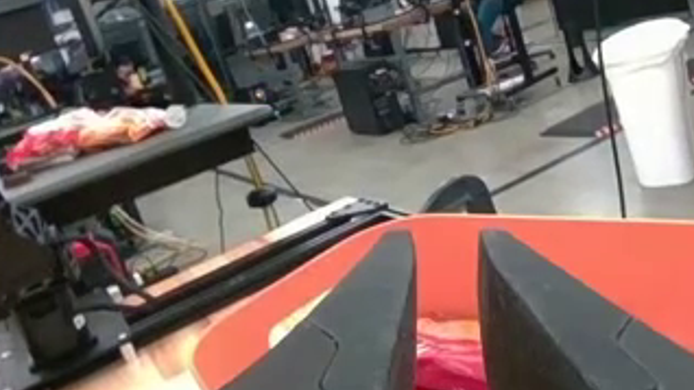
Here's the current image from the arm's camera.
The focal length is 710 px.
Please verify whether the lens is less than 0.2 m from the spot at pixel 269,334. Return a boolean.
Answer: false
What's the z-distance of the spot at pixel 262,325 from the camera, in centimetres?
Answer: It's about 42.4 cm away.
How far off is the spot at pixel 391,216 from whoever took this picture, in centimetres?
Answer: That's 83.1 cm.
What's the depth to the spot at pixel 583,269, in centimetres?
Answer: 38.0 cm, roughly.
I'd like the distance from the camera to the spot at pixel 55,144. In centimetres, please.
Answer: About 119.7 cm.
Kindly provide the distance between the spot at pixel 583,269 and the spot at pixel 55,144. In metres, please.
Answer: approx 1.027 m
